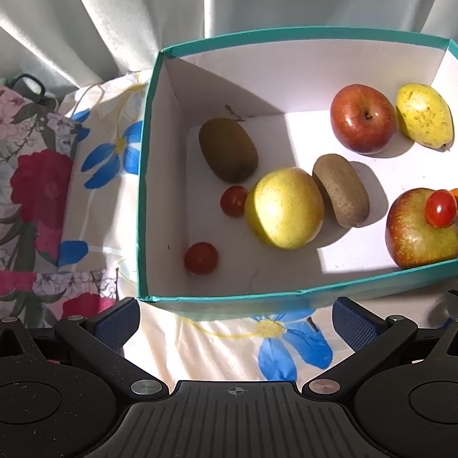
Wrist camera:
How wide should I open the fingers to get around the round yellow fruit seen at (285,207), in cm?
6 centimetres

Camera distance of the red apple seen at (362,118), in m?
0.24 metres

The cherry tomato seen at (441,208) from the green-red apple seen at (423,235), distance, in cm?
2 centimetres

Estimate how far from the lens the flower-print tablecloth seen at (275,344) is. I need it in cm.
22 centimetres

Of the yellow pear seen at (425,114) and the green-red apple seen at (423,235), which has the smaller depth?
the green-red apple

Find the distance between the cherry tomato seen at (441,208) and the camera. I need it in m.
0.17 metres

